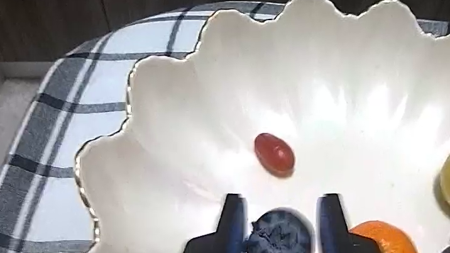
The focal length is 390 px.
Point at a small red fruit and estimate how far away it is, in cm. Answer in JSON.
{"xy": [274, 155], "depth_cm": 22.9}
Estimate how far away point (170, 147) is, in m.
0.21
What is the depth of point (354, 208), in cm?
22.6
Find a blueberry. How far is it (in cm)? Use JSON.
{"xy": [278, 241], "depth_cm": 11.2}
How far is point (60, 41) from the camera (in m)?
0.79
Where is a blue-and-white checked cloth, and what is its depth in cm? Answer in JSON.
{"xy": [35, 183], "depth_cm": 21.2}
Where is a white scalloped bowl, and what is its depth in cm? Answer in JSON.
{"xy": [349, 70], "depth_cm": 26.7}
